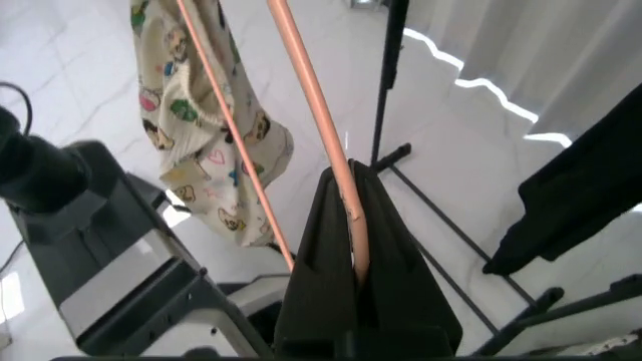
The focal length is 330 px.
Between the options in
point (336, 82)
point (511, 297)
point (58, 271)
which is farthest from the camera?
point (336, 82)

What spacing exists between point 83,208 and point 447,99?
1487 mm

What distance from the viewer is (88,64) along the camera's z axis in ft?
5.708

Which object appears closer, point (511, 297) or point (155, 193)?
point (511, 297)

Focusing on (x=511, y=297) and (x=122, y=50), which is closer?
(x=511, y=297)

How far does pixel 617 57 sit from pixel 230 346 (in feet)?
4.597

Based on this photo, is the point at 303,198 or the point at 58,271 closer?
the point at 58,271

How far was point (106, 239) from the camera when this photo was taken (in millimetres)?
419

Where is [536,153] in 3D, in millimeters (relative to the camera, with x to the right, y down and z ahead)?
(914, -108, 1338)

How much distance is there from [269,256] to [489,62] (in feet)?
4.230

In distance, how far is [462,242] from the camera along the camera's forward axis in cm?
117.6

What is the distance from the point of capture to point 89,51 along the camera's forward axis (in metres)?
1.795

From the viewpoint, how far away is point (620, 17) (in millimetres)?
969

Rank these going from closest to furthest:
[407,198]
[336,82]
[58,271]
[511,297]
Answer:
1. [58,271]
2. [511,297]
3. [407,198]
4. [336,82]

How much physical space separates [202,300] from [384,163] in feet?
3.457

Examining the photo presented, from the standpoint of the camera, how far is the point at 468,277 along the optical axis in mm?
1111

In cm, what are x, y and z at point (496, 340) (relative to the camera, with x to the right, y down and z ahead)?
(55.2, 49.9, 98.7)

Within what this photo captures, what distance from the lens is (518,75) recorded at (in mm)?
1378

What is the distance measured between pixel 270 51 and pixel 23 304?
1529 mm

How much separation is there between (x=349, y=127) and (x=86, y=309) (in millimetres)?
1236

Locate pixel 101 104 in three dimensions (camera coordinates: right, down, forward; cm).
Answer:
(-107.3, -37.2, 159.2)

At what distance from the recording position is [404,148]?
53.62 inches

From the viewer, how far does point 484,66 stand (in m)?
1.483
